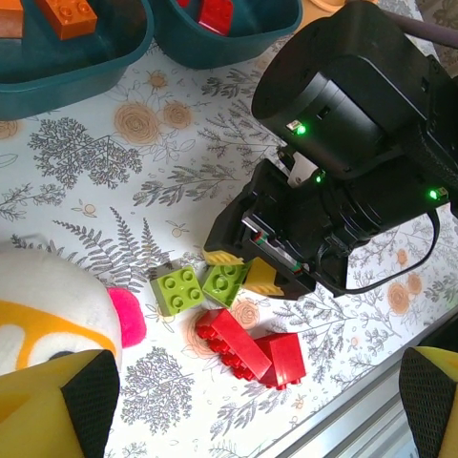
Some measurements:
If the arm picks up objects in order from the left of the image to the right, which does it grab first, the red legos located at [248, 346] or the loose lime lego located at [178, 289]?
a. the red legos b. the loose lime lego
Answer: b. the loose lime lego
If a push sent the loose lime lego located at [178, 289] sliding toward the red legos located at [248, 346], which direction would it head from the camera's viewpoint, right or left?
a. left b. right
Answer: b. right
